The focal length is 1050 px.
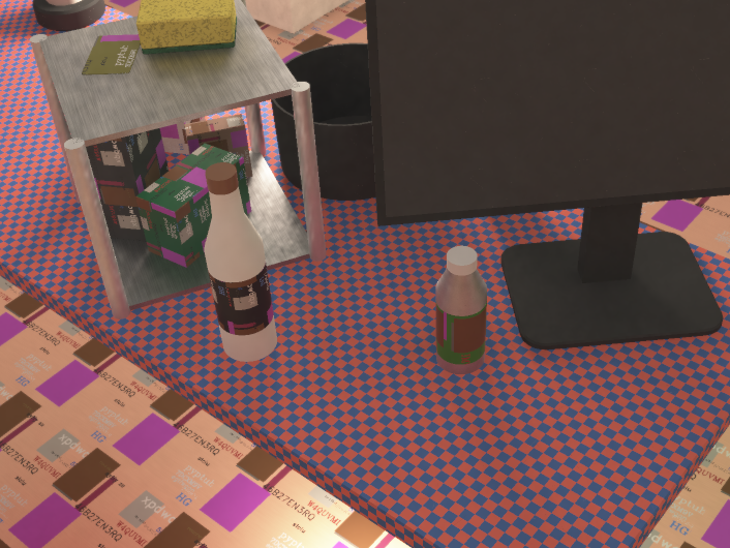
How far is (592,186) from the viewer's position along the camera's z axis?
1090 mm

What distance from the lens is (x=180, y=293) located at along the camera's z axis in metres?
1.22

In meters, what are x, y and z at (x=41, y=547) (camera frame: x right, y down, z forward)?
(-0.640, 0.542, 2.077)

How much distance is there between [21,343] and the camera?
2518 millimetres

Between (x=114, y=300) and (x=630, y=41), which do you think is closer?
(x=630, y=41)

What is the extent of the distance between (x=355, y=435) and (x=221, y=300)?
196 mm

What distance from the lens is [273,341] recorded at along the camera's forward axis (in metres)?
1.15

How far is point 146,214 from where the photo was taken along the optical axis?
1232 millimetres

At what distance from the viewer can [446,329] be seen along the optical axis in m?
1.07

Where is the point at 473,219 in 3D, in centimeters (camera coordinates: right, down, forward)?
(13.3, -6.7, 130.4)

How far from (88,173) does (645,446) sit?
61.8 cm

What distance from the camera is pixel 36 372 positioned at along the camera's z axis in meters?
2.44

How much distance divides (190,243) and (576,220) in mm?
467

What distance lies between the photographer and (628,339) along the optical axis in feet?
3.70

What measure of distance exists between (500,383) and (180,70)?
482 mm

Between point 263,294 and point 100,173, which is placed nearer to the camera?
point 263,294
